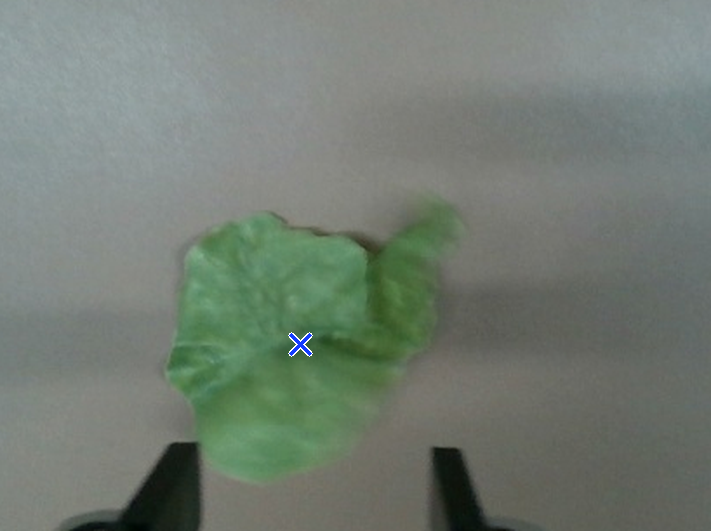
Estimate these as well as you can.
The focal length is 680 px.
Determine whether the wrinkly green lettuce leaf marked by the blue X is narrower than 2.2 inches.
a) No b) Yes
a
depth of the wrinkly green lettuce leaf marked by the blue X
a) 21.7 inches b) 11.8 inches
b
